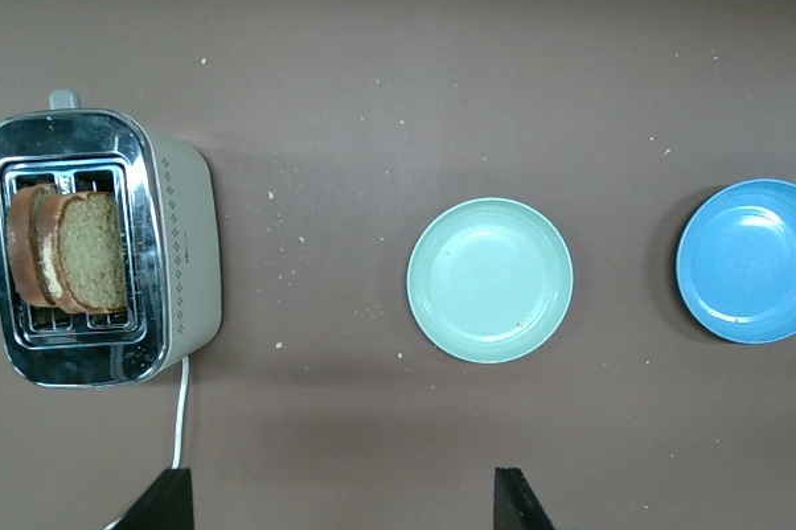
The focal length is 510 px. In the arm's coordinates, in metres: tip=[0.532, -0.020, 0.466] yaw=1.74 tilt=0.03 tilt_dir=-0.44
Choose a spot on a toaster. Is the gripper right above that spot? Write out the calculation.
Toaster: pixel (72, 147)
Spot straight below the gripper: (376, 290)
Error right in the picture ≈ -0.256 m
Error up in the picture ≈ 0.154 m
Picture right, in the arm's axes = (cos(yaw), sin(yaw)) = (cos(1.74), sin(1.74)) = (-0.168, 0.986)
Picture up, in the arm's axes = (-sin(yaw), cos(yaw)) = (-0.986, -0.168)
Move = error right * picture right + error up * picture up = -0.256 * (-0.168, 0.986) + 0.154 * (-0.986, -0.168) = (-0.109, -0.278) m
Goal = tip + move = (0.532, -0.020) + (-0.109, -0.278) = (0.423, -0.298) m
Distance to move = sqrt((-0.109)^2 + (-0.278)^2) = 0.299 m
Lined up (within 0.02 m)? 0.299 >= 0.02, so no
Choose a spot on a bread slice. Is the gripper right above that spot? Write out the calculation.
Bread slice: pixel (79, 249)
Spot straight below the gripper: (376, 290)
Error right in the picture ≈ -0.243 m
Error up in the picture ≈ 0.067 m
Picture right, in the arm's axes = (cos(yaw), sin(yaw)) = (cos(1.74), sin(1.74)) = (-0.168, 0.986)
Picture up, in the arm's axes = (-sin(yaw), cos(yaw)) = (-0.986, -0.168)
Move = error right * picture right + error up * picture up = -0.243 * (-0.168, 0.986) + 0.067 * (-0.986, -0.168) = (-0.025, -0.251) m
Goal = tip + move = (0.532, -0.020) + (-0.025, -0.251) = (0.507, -0.271) m
Distance to move = sqrt((-0.025)^2 + (-0.251)^2) = 0.252 m
Lined up (within 0.02 m)? 0.252 >= 0.02, so no
